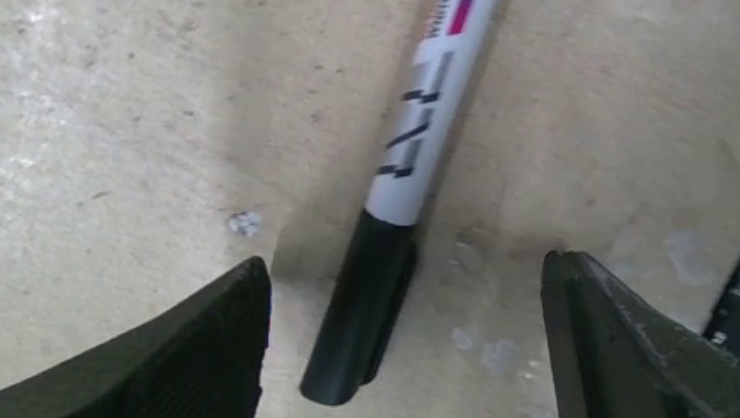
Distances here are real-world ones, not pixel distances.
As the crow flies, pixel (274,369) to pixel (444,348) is 0.036 m.
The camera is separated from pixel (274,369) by 0.167 m.
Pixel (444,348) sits 0.162 m from the camera.
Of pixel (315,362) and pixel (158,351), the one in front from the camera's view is pixel (158,351).
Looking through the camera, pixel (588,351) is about 0.123 m away.
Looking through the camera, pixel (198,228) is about 0.156 m away.
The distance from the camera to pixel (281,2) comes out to 0.137 m.
